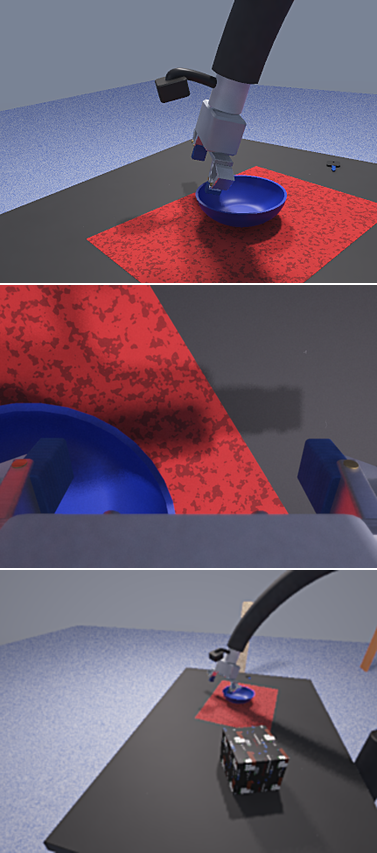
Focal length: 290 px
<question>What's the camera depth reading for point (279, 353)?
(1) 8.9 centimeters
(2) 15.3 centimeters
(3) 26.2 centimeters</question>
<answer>2</answer>
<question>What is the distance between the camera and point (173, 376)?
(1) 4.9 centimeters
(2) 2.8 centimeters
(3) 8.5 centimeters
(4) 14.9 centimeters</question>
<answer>4</answer>
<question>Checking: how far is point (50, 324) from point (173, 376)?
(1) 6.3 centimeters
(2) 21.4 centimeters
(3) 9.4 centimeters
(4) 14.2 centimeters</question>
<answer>1</answer>
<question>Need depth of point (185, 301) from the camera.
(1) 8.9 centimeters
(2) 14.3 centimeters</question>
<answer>2</answer>
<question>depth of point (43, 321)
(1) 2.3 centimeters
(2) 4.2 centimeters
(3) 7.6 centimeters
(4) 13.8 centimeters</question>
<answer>4</answer>
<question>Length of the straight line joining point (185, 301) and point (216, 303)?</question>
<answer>1.5 centimeters</answer>
